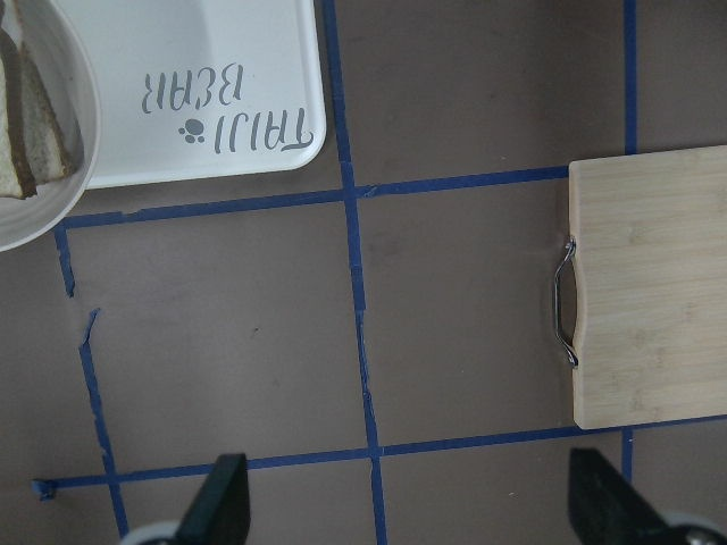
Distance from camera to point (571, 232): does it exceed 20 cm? Yes.
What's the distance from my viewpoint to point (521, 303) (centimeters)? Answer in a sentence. Point (521, 303) appears at a camera distance of 45.9 cm.
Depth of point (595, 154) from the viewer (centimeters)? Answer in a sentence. The camera is separated from point (595, 154) by 43.4 cm.
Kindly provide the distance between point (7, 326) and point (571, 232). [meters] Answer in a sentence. The segment joining point (7, 326) and point (571, 232) has a length of 0.486 m.
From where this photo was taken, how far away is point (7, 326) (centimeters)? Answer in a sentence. Measured from the camera, point (7, 326) is 44.6 cm away.
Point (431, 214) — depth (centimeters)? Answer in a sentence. Point (431, 214) lies at roughly 44.1 cm from the camera.
